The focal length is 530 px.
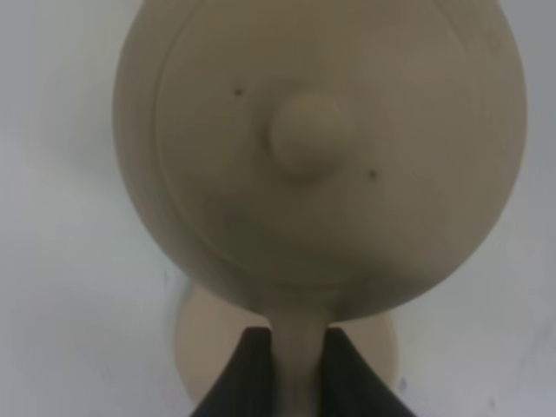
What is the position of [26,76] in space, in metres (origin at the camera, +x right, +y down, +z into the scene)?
(-0.124, -0.065, 0.265)

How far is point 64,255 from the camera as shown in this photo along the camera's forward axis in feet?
0.937

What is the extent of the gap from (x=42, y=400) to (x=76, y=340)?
47 millimetres

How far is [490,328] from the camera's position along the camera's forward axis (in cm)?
25.2

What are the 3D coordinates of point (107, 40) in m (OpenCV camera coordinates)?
(-0.080, -0.079, 0.253)

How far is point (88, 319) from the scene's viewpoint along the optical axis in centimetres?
29.0

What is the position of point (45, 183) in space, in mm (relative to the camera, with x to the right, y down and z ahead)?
(-121, -12, 278)

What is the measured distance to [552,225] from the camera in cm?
23.2

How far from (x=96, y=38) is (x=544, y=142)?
20.7 centimetres

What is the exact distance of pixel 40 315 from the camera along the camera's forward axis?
29.6 cm

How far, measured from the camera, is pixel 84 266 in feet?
0.931

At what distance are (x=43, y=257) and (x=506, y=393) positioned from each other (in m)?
0.248

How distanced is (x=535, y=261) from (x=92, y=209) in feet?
0.707

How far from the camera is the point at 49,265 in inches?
11.37

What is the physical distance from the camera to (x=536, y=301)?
0.242 m

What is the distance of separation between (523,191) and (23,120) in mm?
242

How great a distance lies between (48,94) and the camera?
26.6cm

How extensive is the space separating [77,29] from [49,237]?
4.30 inches
